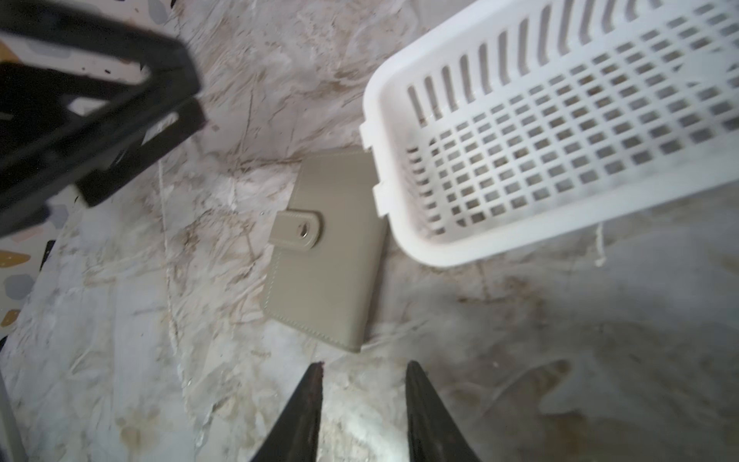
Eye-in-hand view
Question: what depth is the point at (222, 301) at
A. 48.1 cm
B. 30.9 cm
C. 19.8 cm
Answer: C

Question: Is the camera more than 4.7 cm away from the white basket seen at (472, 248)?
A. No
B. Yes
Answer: B

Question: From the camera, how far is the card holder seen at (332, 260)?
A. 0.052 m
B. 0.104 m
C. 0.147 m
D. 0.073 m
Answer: C

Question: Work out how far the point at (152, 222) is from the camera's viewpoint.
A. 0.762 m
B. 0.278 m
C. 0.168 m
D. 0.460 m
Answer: B

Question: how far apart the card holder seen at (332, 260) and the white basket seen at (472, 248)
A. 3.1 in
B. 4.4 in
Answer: A

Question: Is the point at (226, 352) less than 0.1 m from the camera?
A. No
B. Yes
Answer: A

